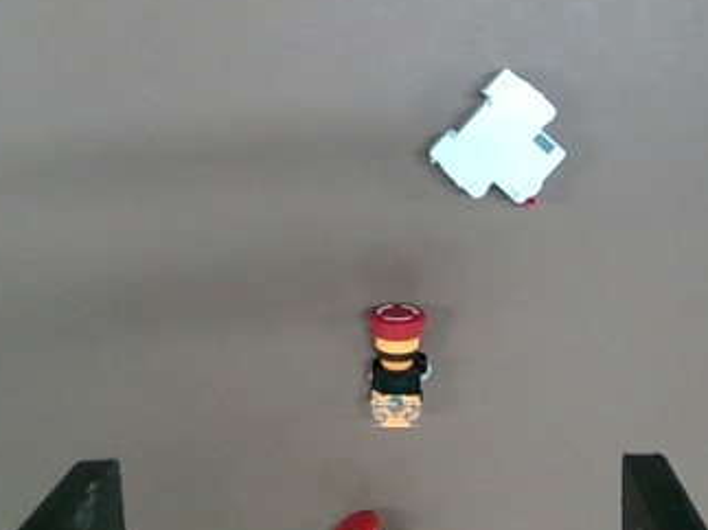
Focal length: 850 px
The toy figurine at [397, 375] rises 3 cm from the table.
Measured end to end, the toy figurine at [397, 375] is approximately 8 cm.
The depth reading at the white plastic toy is 54 cm.
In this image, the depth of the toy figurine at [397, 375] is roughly 56 cm.
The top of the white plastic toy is 3 cm above the table.
